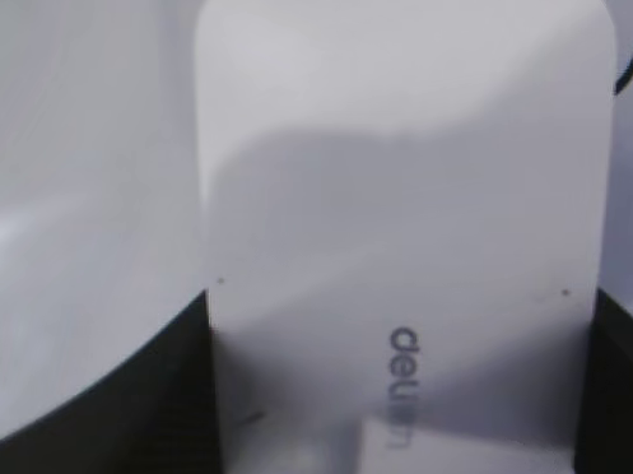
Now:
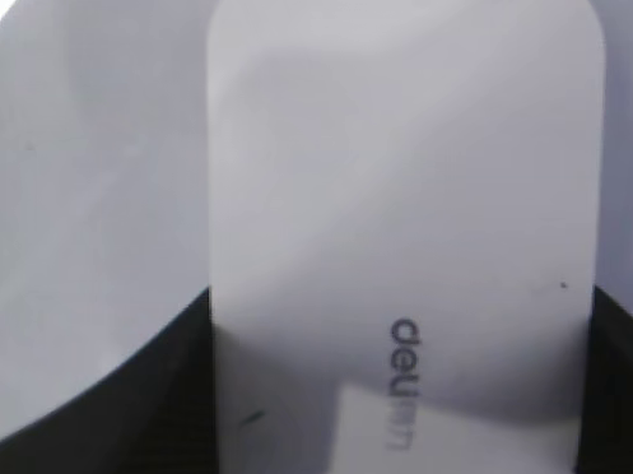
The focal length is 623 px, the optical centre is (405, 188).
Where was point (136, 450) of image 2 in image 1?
on the gripper
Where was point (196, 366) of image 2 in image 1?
on the gripper
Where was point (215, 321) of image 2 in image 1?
on the gripper
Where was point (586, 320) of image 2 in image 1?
on the gripper
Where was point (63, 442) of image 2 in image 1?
on the gripper
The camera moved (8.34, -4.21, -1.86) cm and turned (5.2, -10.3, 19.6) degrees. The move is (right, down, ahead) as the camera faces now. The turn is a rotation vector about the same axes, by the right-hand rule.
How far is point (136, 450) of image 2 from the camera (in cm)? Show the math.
In image 1: it moves with the camera, so can't triangulate
Estimated depth ≈ 6.8 cm
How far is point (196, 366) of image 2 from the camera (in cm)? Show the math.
In image 1: it moves with the camera, so can't triangulate
Estimated depth ≈ 8.8 cm
